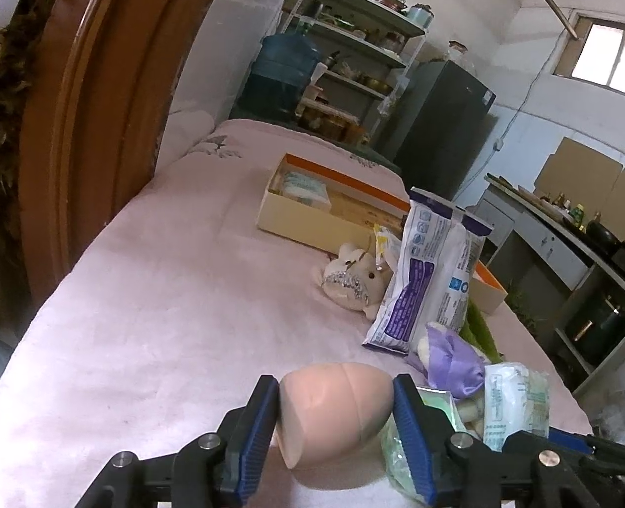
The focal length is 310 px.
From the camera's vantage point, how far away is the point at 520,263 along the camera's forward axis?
1422 mm

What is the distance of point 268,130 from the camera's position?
2.536 feet

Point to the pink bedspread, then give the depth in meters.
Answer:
(167, 303), 0.157 meters

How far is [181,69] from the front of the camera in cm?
26.3

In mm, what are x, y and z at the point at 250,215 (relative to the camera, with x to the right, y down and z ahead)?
(-60, -39, 294)

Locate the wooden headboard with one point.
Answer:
[91,129]

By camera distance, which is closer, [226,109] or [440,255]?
[440,255]

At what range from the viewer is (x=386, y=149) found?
93.82 inches

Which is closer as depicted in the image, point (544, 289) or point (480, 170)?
point (544, 289)

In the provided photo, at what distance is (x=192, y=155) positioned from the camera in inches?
15.86

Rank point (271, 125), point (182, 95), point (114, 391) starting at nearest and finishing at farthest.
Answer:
point (114, 391), point (182, 95), point (271, 125)

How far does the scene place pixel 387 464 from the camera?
0.368 feet

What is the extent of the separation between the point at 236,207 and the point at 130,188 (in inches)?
4.41

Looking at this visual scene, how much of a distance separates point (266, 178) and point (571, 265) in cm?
129.3

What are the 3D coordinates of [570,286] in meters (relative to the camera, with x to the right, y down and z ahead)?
(1.092, 0.089, 0.950)

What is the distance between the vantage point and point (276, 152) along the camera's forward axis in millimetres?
595

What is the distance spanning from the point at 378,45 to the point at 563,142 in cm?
165.4

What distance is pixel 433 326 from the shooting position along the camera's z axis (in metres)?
0.171

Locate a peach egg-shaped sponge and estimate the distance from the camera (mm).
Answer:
[340, 418], 88 mm

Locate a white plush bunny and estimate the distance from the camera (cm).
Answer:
[355, 278], 20.2 cm

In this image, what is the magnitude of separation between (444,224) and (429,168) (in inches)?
96.44
